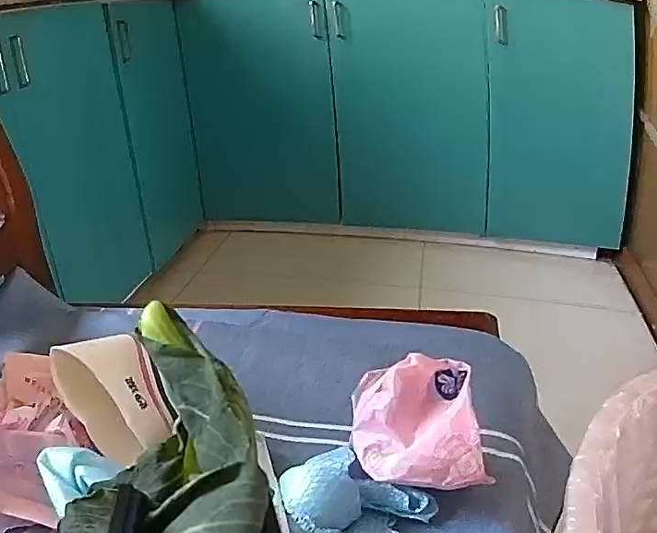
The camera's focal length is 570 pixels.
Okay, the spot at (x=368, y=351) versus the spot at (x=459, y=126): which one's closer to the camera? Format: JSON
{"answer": "spot at (x=368, y=351)"}
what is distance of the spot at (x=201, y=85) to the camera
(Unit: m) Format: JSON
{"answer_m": 1.55}
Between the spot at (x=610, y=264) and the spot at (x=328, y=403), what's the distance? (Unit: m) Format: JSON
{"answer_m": 1.50}
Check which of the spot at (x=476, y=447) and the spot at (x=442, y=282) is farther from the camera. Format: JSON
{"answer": "spot at (x=442, y=282)"}
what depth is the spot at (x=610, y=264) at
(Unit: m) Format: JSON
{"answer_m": 1.56}
